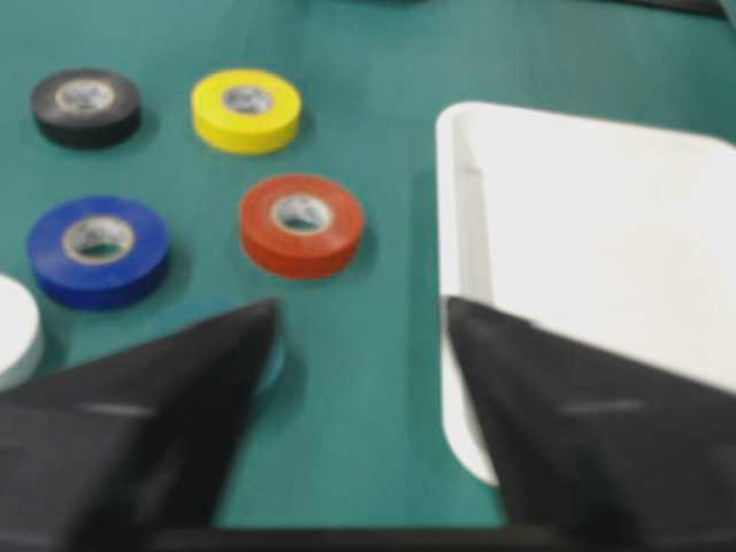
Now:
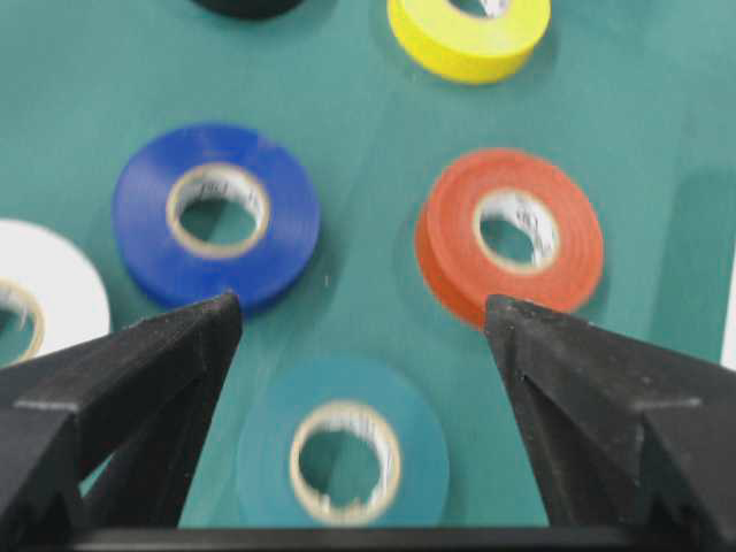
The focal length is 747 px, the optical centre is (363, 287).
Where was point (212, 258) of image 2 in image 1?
[99, 264]
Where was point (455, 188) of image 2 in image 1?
[256, 200]
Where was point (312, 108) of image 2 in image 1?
[154, 186]
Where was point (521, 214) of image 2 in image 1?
[307, 210]
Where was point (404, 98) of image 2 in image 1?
[216, 169]
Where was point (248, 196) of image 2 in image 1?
[119, 233]
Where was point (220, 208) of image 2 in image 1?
[102, 249]
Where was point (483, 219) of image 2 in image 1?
[284, 220]
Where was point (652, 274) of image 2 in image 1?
[407, 229]
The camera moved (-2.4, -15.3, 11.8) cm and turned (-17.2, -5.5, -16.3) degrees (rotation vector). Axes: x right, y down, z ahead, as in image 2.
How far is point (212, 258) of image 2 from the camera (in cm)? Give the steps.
In image 1: (99, 264)
Lens distortion: small
With the camera's turn undone = (99, 264) rotated by (17.2, 5.5, 16.3) degrees = (212, -31)
Disparity in y = -31 - 258 = -289 px
Pixels from centre = -31 - 287 = -318 px
Depth = (focal length · move down - pixels from centre · move ahead) / disparity = (747 · (-15.3) - (-318) · 11.8) / (-289) = (-11429.1 - (-3752.4)) / (-289) = -7676.7 / (-289) = 26.6 cm
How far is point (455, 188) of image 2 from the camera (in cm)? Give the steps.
In image 1: (256, 200)
Lens distortion: small
With the camera's turn undone = (256, 200) rotated by (17.2, 5.5, 16.3) degrees = (386, -58)
Disparity in y = -58 - 188 = -246 px
Pixels from centre = -58 - 287 = -345 px
Depth = (focal length · move down - pixels from centre · move ahead) / disparity = (747 · (-15.3) - (-345) · 11.8) / (-246) = (-11429.1 - (-4071)) / (-246) = -7358.1 / (-246) = 29.9 cm
